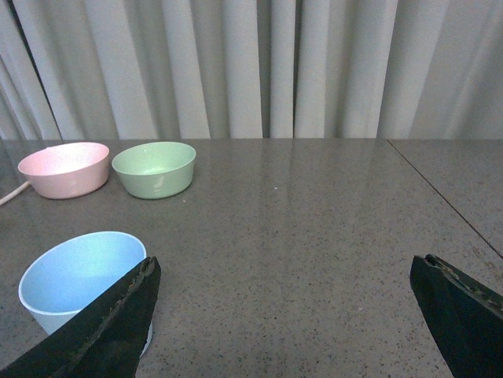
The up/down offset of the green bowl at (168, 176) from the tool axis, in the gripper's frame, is 122 mm down.
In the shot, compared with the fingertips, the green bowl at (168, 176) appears higher.
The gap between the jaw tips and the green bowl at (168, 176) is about 343 mm.
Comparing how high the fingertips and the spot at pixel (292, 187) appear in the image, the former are lower.
